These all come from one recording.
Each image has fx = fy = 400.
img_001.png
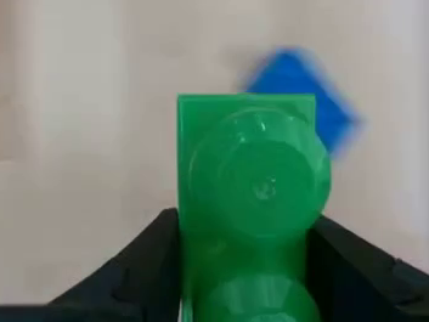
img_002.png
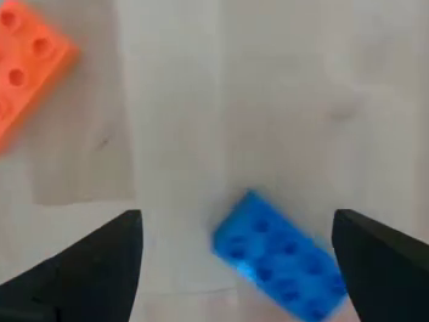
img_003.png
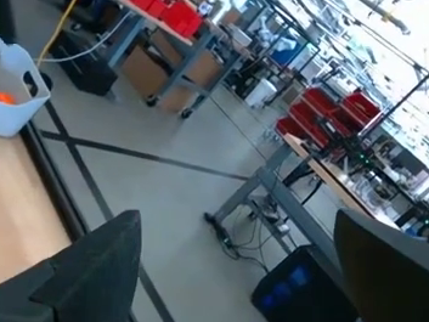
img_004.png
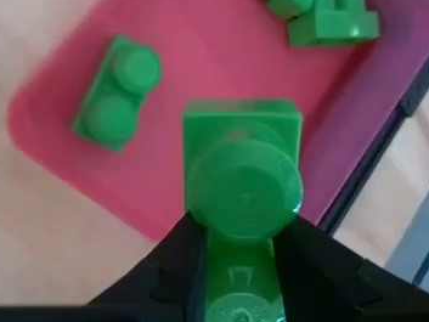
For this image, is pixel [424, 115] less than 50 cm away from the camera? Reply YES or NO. YES.
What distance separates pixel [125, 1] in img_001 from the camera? Roughly 20.4 cm.
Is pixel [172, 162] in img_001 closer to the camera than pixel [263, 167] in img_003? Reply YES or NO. YES.
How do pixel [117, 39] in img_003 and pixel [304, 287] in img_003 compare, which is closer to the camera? Pixel [304, 287] in img_003.
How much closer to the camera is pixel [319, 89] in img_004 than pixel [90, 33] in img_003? 333.6 cm.
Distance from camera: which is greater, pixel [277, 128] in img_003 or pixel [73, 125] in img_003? Pixel [277, 128] in img_003.
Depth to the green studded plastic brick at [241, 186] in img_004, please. Roughly 8.9 cm.
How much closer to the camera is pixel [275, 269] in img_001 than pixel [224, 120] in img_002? 10.3 cm.
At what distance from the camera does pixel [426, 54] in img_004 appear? Roughly 28.2 cm.
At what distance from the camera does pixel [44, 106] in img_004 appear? Roughly 22.3 cm.
